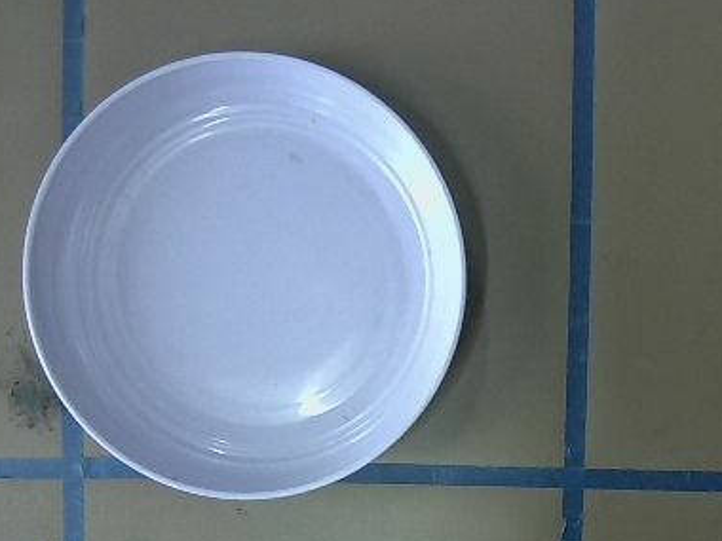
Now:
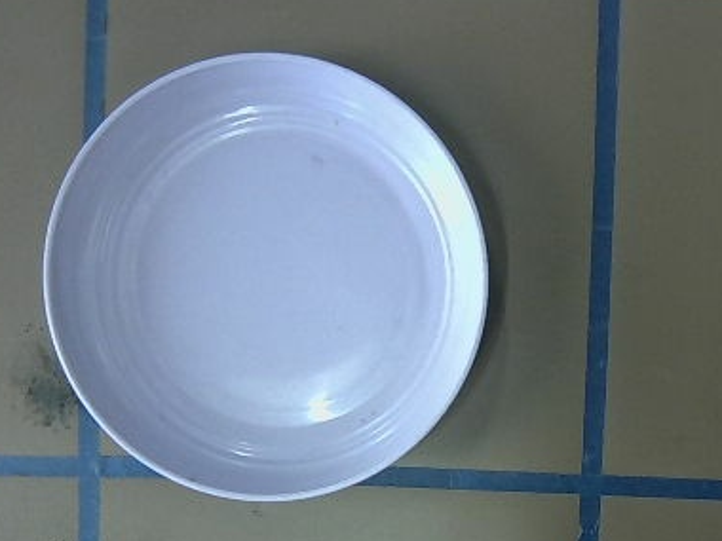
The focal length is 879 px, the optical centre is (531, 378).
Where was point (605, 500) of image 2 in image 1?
[588, 493]
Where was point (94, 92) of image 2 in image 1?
[71, 93]
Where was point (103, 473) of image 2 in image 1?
[87, 474]
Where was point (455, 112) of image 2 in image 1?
[431, 108]
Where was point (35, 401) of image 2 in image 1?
[18, 403]
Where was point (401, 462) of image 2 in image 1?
[383, 458]
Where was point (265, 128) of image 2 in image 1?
[242, 127]
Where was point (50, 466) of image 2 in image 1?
[34, 467]
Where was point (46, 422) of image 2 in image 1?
[30, 424]
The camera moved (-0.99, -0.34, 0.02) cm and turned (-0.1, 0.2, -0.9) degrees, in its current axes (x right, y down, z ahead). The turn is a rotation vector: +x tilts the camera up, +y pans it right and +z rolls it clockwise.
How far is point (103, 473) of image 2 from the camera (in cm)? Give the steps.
Same point in image 1: (87, 474)
Lens distortion: small
Corrected for the turn = (87, 474) rotated by (0.1, -0.2, 0.9) degrees = (82, 466)
Disparity in x = 82 − 103 = -21 px
Pixels from centre = 82 − 531 = -449 px
Depth = (focal length × move right − pixels from centre × move ahead) ÷ disparity = (879 × (-0.99) − (-449) × 0.02) ÷ (-21) = (-870.21 − (-8.98)) ÷ (-21) = -861.23 ÷ (-21) = 41.0 cm
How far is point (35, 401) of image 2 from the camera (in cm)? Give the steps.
Same point in image 1: (18, 403)
Lens distortion: small
Corrected for the turn = (18, 403) rotated by (0.1, -0.2, 0.9) degrees = (14, 393)
Disparity in x = 14 − 35 = -21 px
Pixels from centre = 14 − 531 = -517 px
Depth = (focal length × move right − pixels from centre × move ahead) ÷ disparity = (879 × (-0.99) − (-517) × 0.02) ÷ (-21) = (-870.21 − (-10.34)) ÷ (-21) = -859.87 ÷ (-21) = 40.9 cm
